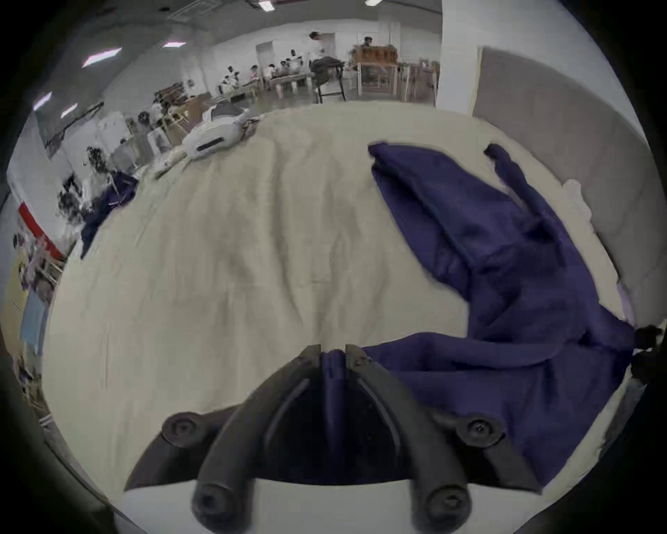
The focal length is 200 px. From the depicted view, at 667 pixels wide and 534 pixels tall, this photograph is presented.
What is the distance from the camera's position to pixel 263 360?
14.1cm

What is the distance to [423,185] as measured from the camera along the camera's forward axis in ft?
0.61

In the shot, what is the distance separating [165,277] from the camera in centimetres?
18.9

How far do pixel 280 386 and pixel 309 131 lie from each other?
0.48 m

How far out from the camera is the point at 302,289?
17.4 centimetres

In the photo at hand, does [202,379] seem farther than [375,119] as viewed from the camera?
No

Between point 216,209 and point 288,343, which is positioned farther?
point 216,209

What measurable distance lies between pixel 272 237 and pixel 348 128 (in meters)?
0.35

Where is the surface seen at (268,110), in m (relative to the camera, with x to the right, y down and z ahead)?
(-1.174, -2.853, 2.700)

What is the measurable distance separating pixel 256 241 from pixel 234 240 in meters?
0.03

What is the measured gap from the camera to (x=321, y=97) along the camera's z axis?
197.9 cm

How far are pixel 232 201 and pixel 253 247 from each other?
10.9cm

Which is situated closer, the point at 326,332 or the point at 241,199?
the point at 326,332

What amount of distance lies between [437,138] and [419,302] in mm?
423

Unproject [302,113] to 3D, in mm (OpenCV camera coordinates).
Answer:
(-99, -495, 505)

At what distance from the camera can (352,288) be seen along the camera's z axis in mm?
172

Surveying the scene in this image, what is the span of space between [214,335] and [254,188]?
21.3 centimetres

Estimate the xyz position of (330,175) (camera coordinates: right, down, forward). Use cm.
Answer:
(-0.5, -13.4, 26.7)

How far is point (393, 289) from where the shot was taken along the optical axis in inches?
6.67

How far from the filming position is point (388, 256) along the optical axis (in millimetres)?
188

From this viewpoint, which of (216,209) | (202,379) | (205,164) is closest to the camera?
(202,379)

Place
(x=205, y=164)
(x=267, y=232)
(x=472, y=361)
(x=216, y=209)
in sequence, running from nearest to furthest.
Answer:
(x=472, y=361), (x=267, y=232), (x=216, y=209), (x=205, y=164)

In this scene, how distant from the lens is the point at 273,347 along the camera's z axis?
14.7cm
